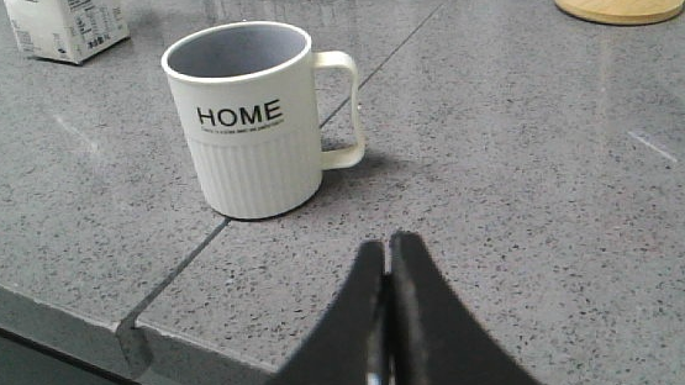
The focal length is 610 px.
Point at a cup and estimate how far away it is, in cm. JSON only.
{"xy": [269, 111], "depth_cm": 32.8}
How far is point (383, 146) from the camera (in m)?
0.424
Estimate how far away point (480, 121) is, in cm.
44.5
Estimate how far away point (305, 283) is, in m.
0.316
